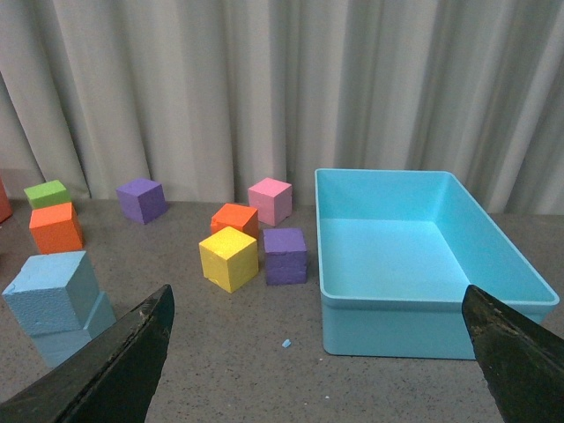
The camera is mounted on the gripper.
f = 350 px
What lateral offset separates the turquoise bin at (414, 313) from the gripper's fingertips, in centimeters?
Right 12.5 cm
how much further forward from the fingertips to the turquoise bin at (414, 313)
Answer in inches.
7.1 in
